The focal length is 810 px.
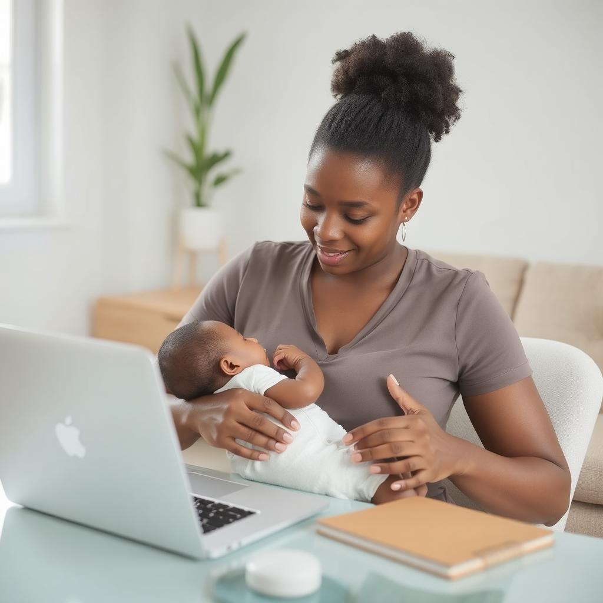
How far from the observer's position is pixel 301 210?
1.40 meters

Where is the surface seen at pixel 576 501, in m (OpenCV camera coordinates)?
(0.80, 0.58, 2.37)

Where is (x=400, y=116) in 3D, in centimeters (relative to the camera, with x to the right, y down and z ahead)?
(17, -33, 143)

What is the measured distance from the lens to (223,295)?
160cm

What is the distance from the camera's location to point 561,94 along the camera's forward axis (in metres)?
3.27

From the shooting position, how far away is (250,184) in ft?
13.4

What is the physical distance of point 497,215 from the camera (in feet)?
11.3

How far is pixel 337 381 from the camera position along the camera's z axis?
1359 millimetres

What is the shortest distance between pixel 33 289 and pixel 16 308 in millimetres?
113

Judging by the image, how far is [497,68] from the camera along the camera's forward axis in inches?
133

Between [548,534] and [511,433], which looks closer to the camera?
[548,534]

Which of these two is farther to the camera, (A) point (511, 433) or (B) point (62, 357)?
(A) point (511, 433)

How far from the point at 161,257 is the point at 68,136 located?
0.80 m

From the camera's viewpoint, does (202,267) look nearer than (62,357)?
No

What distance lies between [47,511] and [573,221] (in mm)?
2754

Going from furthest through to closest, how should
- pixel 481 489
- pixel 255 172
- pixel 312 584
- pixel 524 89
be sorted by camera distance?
pixel 255 172
pixel 524 89
pixel 481 489
pixel 312 584

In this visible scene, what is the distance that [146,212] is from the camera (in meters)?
4.00

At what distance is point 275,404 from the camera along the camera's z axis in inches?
48.8

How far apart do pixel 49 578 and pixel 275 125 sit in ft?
10.9

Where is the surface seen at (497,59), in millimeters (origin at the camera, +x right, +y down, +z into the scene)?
(817, -1005, 3387)

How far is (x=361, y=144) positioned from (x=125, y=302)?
8.06ft

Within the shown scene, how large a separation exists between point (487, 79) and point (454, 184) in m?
0.46

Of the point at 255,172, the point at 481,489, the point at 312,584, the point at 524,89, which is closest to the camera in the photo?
the point at 312,584
